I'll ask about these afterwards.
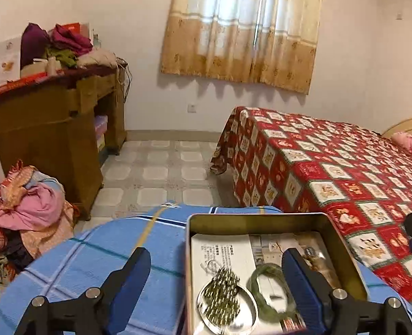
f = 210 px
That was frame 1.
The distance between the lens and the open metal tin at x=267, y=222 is 26.6 cm.
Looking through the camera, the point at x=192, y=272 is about 21.7 cm away.
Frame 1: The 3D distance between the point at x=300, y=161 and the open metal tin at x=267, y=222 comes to 38.9 cm.
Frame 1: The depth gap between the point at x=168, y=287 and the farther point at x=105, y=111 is 131.2 cm.
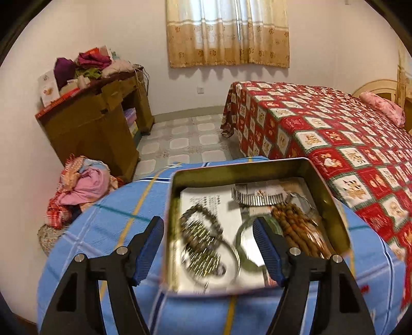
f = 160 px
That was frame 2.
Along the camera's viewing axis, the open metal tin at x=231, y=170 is 21.9 cm out.
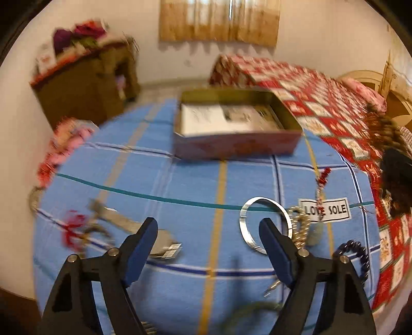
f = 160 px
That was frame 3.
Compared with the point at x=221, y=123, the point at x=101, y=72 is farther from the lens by 38.4 cm.
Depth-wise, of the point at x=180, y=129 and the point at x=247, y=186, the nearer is the point at x=247, y=186.
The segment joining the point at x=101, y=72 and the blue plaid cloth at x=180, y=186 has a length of 103.6 cm.
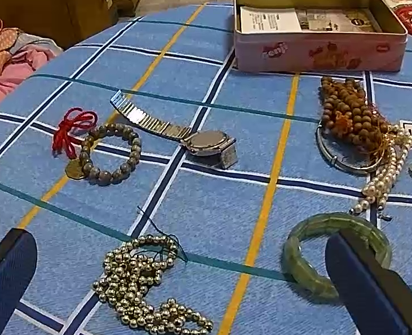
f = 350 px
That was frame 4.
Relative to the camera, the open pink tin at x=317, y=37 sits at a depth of 33.0 cm.
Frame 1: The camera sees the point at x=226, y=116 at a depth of 211.9 cm.
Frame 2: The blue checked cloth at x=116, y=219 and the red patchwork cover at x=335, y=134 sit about 59.6 cm from each other.
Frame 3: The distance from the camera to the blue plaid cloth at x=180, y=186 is 20.1 cm.
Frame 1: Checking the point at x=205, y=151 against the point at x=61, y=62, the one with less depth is the point at x=61, y=62.
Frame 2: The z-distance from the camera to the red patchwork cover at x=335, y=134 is 36.3 cm.
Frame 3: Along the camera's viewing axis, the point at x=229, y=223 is 17.2 cm out.
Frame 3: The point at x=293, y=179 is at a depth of 20.9 cm.
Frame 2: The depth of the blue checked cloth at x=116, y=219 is 20.9 cm.
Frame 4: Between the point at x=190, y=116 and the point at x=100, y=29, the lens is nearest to the point at x=190, y=116.
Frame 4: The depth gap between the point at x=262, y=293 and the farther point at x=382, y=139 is 6.0 cm.
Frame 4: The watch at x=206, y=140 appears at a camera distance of 27.9 cm.
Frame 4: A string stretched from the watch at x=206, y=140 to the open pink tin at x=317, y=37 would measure 16.9 cm.
